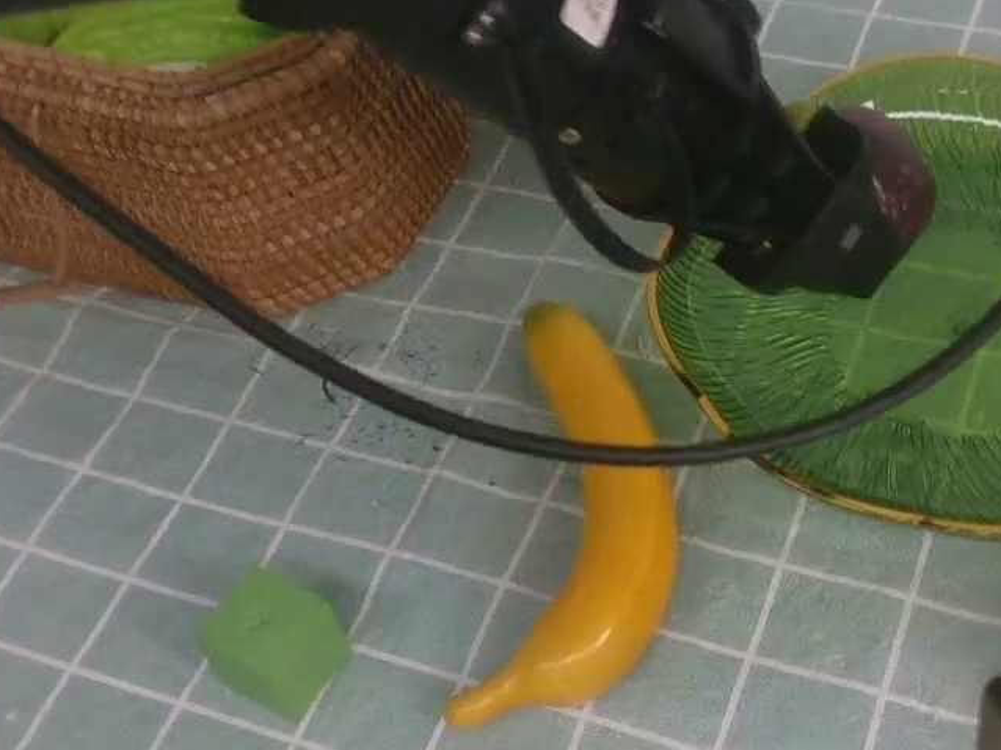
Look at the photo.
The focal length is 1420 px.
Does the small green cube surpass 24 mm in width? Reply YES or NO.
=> YES
